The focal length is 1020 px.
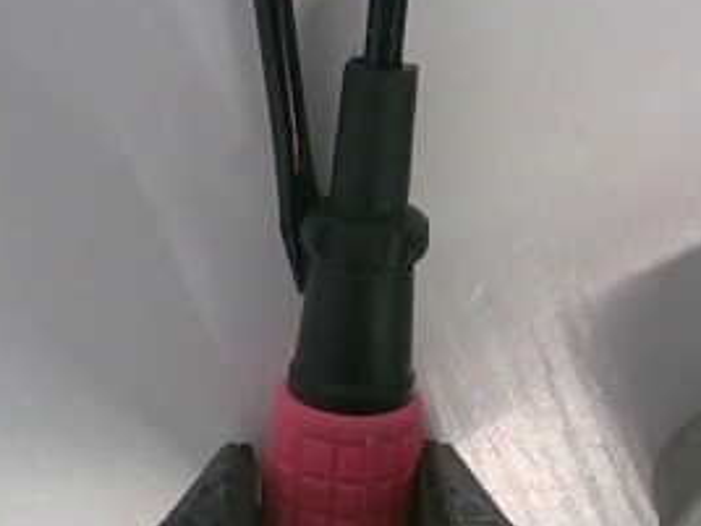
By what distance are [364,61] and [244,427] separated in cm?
5.7

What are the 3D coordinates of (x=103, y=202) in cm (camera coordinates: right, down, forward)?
(-3.2, -0.8, 13.3)

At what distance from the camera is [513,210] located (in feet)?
0.438

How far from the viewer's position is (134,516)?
0.499 ft

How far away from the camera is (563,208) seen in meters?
0.133

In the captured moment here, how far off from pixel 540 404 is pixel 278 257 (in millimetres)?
43

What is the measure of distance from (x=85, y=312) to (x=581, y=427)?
0.072 m

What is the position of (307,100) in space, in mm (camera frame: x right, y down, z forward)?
(-5, -20, 128)

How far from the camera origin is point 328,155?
0.131 m

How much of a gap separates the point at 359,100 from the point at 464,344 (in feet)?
0.131

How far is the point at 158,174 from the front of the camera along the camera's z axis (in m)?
0.132

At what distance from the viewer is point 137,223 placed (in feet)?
0.441

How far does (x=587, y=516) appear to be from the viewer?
15.2cm

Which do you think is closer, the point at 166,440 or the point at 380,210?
the point at 380,210

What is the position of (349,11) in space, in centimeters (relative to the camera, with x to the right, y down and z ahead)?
(0.0, -3.0, 12.4)

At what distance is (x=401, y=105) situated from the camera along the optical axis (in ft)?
0.391

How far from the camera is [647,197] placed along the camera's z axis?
0.133 m

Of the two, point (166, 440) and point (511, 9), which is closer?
point (511, 9)
